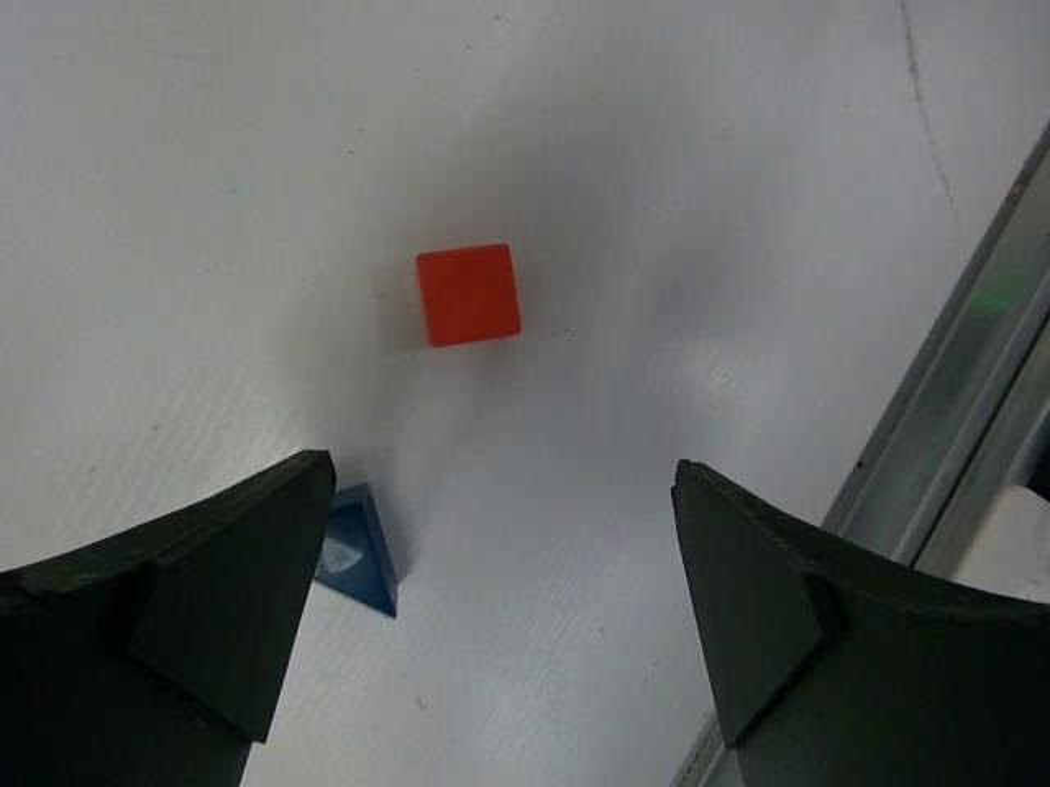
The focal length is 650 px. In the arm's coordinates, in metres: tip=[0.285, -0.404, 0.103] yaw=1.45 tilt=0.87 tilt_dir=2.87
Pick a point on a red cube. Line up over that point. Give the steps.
Red cube: at (468, 287)
Going straight down, the gripper lands at: (467, 439)
Offset right in the picture ≈ -0.003 m
Offset up in the picture ≈ 0.050 m
Picture right, in the arm's axes = (cos(yaw), sin(yaw)) = (cos(1.45), sin(1.45)) = (0.121, 0.993)
Picture up, in the arm's axes = (-sin(yaw), cos(yaw)) = (-0.993, 0.121)
Move = offset right * picture right + offset up * picture up = -0.003 * (0.121, 0.993) + 0.050 * (-0.993, 0.121) = (-0.050, 0.003) m
Target = tip + move = (0.285, -0.404) + (-0.050, 0.003) = (0.235, -0.401) m
Length of the move = sqrt((-0.050)^2 + 0.003^2) = 0.050 m
Lined up already (within 0.02 m)? 0.050 >= 0.02, so no
